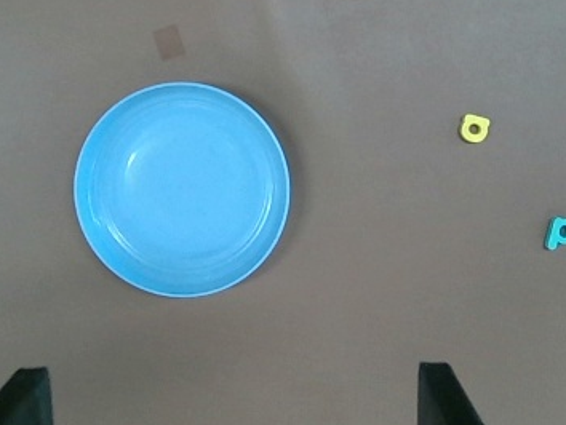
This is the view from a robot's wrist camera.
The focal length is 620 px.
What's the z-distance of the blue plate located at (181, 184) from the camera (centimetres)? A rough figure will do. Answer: 59 cm
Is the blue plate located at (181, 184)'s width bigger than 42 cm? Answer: no
